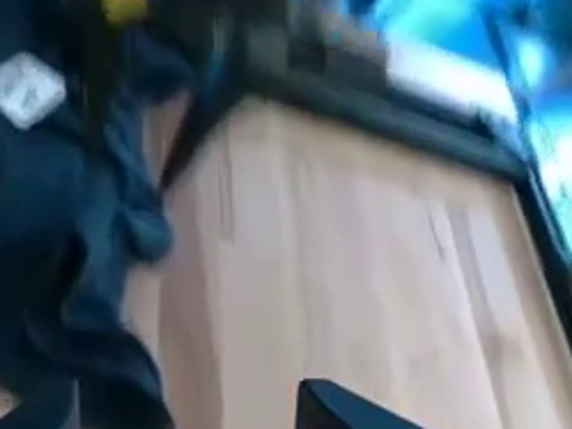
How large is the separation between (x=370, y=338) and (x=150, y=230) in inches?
7.38

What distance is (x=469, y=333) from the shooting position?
0.615 metres

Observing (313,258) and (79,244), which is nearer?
(79,244)

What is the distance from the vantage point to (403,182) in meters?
0.704

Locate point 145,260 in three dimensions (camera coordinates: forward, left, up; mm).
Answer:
(485, 93, -30)

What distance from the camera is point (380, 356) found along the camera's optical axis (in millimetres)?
550

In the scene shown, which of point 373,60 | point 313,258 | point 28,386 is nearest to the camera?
point 28,386

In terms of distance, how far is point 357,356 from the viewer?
538 millimetres

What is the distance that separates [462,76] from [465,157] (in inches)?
5.60

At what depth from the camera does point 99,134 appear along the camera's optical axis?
450 millimetres

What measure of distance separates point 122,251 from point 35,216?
0.067m

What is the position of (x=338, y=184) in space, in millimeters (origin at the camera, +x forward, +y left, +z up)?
(654, -41, 24)

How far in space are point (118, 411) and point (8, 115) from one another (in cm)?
18.1

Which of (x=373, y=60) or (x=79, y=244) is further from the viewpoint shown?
(x=373, y=60)

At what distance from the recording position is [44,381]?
15.58 inches

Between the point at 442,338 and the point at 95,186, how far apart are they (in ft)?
0.986

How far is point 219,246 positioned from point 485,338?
0.230 metres

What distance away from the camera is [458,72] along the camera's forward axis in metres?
0.874

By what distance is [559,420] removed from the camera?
1.981 ft

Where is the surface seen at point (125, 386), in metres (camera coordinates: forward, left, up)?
(0.407, 0.090, -0.097)

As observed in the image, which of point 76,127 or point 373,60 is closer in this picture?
point 76,127

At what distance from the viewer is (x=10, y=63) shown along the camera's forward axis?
43.0 centimetres

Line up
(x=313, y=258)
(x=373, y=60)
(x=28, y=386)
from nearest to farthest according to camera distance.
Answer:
(x=28, y=386) < (x=313, y=258) < (x=373, y=60)
